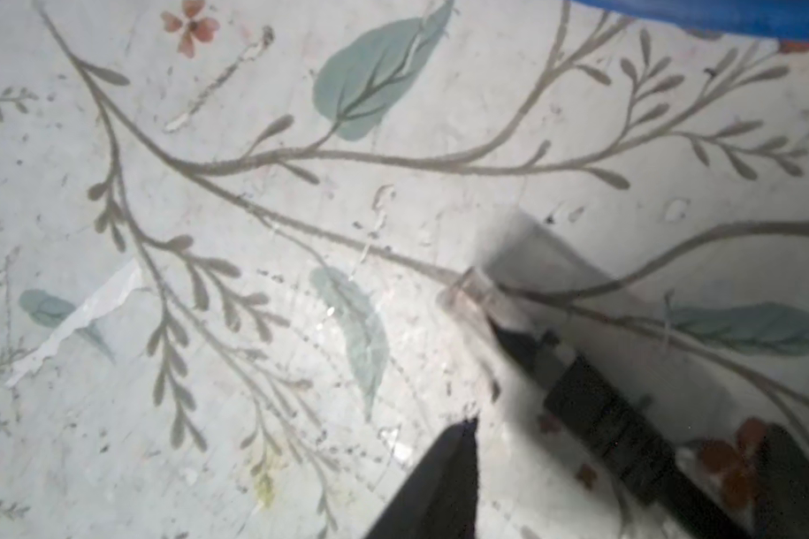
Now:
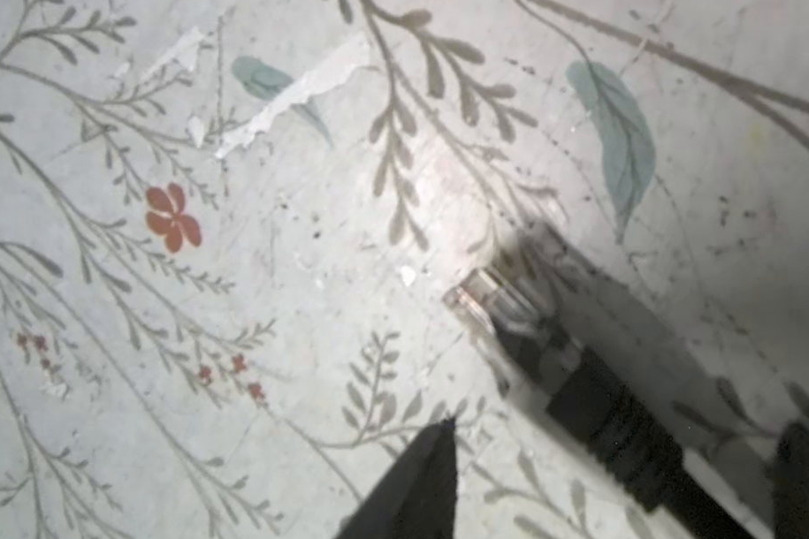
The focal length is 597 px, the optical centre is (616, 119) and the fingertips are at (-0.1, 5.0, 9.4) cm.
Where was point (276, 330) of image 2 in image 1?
out of view
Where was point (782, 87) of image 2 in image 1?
[478, 274]
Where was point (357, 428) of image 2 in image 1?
out of view
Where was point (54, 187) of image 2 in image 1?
out of view
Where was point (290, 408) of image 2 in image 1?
out of view
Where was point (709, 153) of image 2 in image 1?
[430, 334]
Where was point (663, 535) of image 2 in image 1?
out of view
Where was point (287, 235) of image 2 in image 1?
[78, 452]
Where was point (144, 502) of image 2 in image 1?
out of view
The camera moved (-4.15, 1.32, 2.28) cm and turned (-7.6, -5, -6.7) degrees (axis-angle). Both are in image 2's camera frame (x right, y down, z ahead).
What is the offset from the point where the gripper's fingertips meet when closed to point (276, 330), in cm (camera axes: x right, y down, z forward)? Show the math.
Match in image 1: out of view, so can't triangulate
Estimated depth ~ 11.9 cm
Right of the camera ~ -6.8 cm
Down from the camera ~ 4.0 cm
From the fingertips = (right, down, depth) - fingertips = (-6.8, 4.0, 11.9) - (-0.1, 5.0, 9.4) = (-6.7, -1.0, 2.5) cm
Between the fingers? no
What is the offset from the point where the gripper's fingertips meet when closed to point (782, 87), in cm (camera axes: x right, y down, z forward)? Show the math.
Match in image 1: (478, 274)
Lens distortion: small
With the camera's turn undone = (478, 274) rotated by (7.6, 5, 6.7) degrees = (523, 177)
Parallax in x = 523 - 782 = -259 px
Pixels from centre = 523 - 616 = -93 px
Depth = (focal length * move right - pixels from centre * move ahead) / parallax = (597 * (-4.15) - (-93) * 2.28) / (-259) = (-2477.55 - (-212.04)) / (-259) = -2265.51 / (-259) = 8.7 cm
Right of the camera = (x - centre x) * depth / focal length = (782 - 616) * 8.7 / 597 = 2.4 cm
Down from the camera = (y - centre y) * depth / focal length = (87 - 119) * 8.7 / 597 = -0.5 cm
From the fingertips = (right, down, depth) - fingertips = (2.4, -0.5, 8.7) - (-0.1, 5.0, 9.4) = (2.5, -5.5, -0.7) cm
Between the fingers? no
